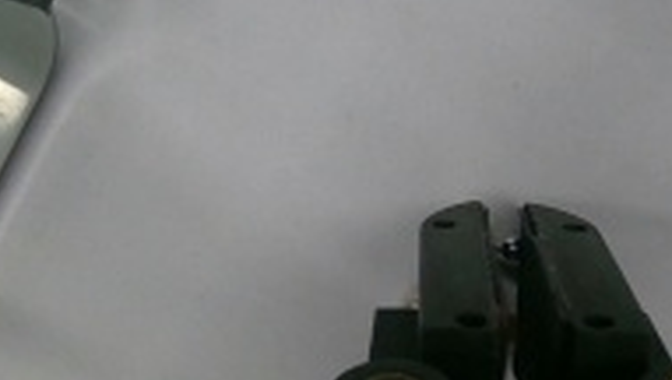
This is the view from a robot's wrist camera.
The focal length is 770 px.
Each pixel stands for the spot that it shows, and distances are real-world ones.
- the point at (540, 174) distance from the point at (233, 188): 1.7 in
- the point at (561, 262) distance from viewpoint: 3.1 in
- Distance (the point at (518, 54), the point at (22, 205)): 2.9 in
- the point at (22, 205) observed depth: 4.7 in
